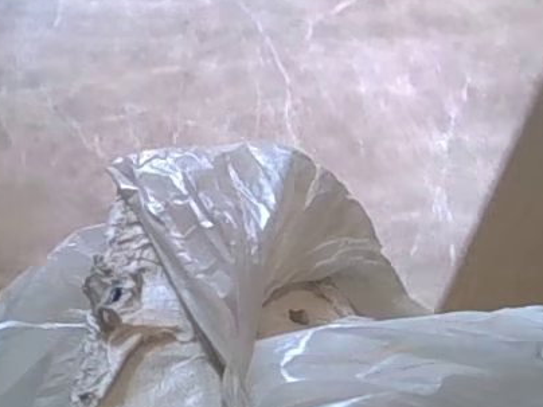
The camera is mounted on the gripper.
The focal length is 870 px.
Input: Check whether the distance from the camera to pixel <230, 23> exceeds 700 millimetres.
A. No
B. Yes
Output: B. Yes
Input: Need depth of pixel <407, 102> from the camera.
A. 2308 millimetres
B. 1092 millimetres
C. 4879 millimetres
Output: B. 1092 millimetres
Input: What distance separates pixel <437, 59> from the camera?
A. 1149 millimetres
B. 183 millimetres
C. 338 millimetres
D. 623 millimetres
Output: A. 1149 millimetres
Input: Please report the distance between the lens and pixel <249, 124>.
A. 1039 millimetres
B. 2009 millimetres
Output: A. 1039 millimetres
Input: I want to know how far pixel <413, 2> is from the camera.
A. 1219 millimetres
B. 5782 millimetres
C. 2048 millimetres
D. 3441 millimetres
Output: A. 1219 millimetres
